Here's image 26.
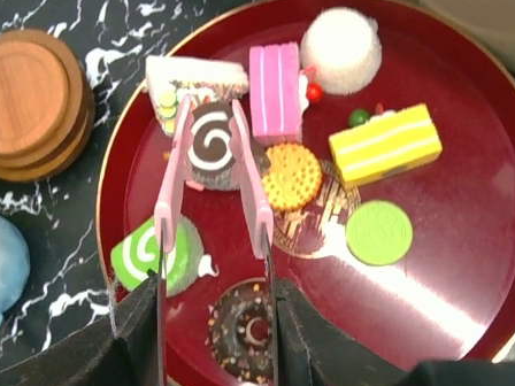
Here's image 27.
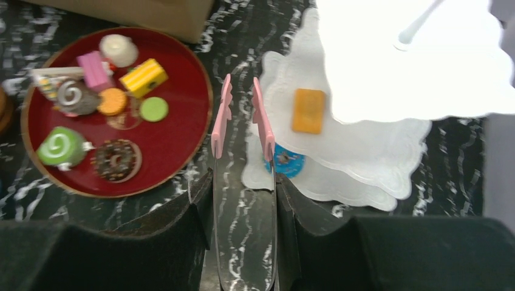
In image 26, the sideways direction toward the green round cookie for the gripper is right.
